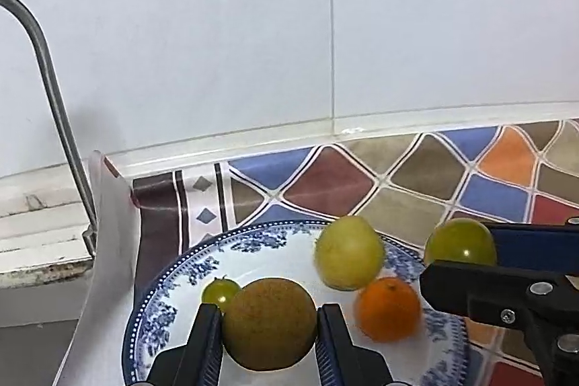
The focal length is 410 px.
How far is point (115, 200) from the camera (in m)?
0.315
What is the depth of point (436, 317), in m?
0.251
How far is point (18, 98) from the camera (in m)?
0.317
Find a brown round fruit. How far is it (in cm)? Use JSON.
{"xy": [267, 324], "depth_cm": 10.6}
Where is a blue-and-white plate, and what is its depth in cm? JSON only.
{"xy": [165, 326], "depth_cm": 26.3}
